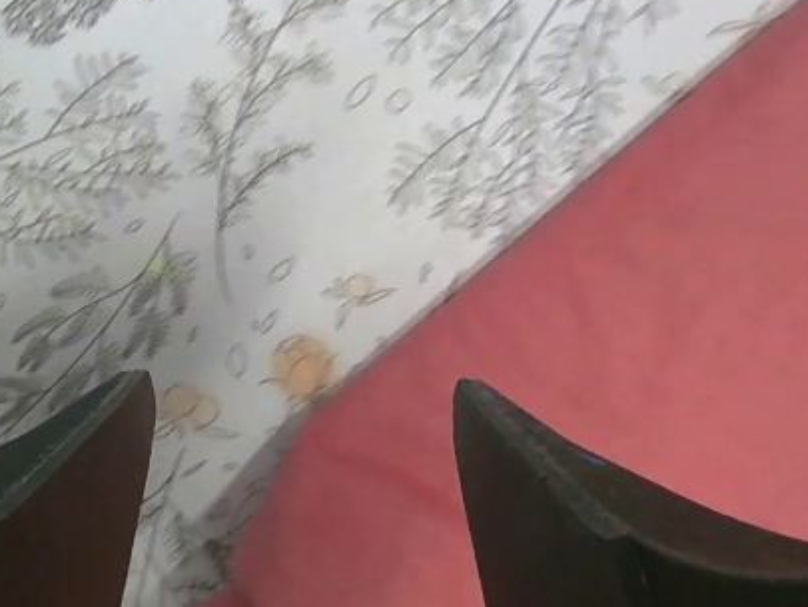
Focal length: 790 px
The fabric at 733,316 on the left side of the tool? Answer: no
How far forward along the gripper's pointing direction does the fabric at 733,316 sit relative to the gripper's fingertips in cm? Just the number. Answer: 6.8
